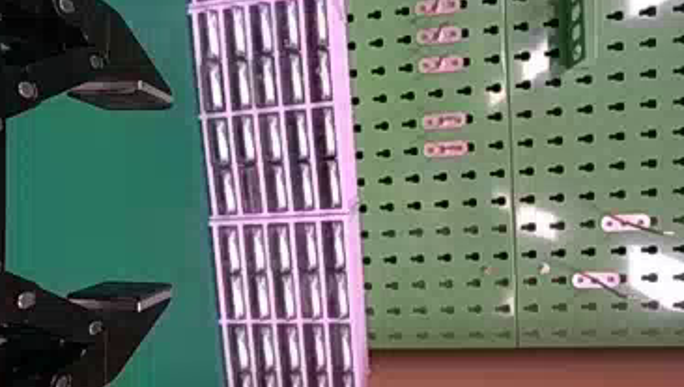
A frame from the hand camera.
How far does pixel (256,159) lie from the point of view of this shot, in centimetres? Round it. That's 62cm.
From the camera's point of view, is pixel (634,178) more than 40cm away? yes
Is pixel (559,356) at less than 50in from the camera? yes
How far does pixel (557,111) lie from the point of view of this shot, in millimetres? Around 697mm.
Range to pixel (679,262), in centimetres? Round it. Maybe 68cm.
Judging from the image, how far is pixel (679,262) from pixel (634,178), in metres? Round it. The distance is about 0.17m.
